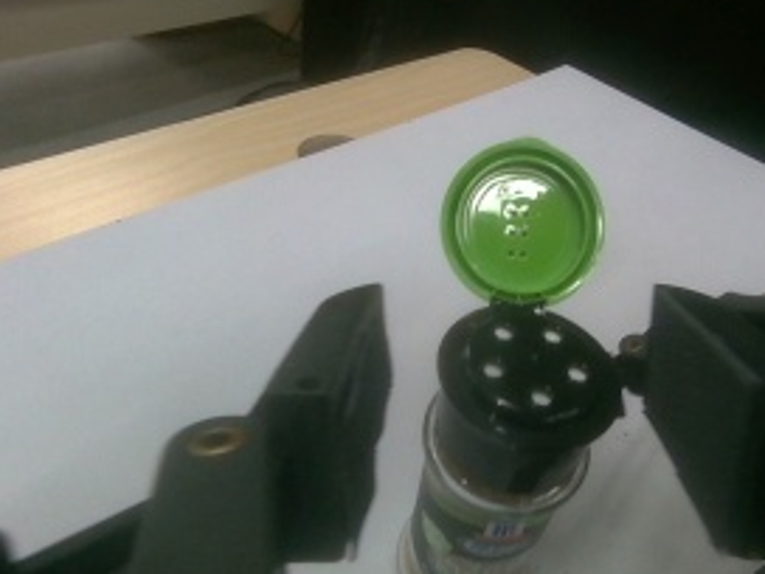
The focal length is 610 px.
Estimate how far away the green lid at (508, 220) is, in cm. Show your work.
True size: about 4.0 cm
Opposite edges: (442, 220), (600, 220)
Size in pixels = 600 - 442 = 158 px
Distance from the camera = focal length * true size / size in pixels = 610 * 4.0 / 158 = 15.4 cm
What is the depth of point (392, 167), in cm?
37.7
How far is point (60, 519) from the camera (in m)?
0.194
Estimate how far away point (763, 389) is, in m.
0.072
